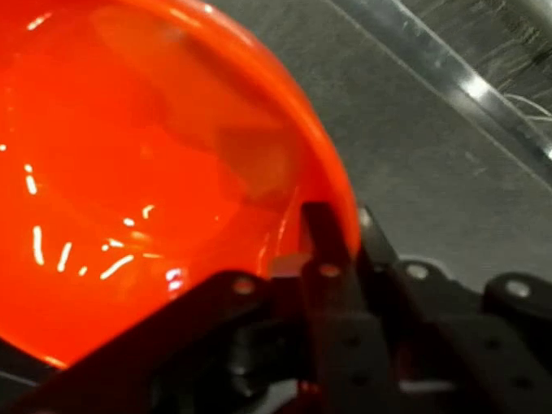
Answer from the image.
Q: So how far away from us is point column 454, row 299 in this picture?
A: Around 12.1 centimeters.
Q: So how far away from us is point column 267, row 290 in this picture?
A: Around 11.9 centimeters.
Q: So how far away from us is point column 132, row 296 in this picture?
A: Around 20.3 centimeters.
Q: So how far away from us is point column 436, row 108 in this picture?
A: Around 33.0 centimeters.
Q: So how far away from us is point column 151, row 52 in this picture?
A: Around 16.0 centimeters.
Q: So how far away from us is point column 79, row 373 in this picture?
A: Around 9.2 centimeters.
